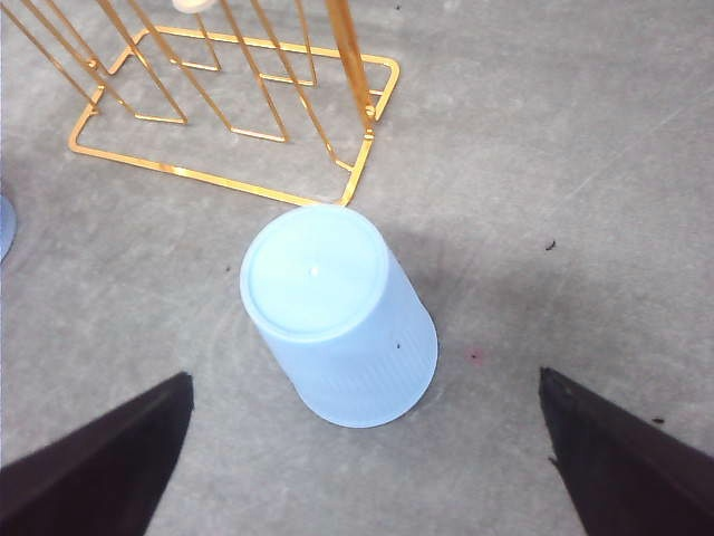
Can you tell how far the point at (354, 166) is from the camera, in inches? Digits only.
13.0
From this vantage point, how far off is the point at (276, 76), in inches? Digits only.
14.8
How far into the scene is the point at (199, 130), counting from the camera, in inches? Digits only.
14.5
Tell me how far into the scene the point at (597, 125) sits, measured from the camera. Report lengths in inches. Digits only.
12.5
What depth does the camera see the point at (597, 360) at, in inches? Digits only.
10.2
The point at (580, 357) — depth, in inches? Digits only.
10.3
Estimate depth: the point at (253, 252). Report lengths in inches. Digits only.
7.6
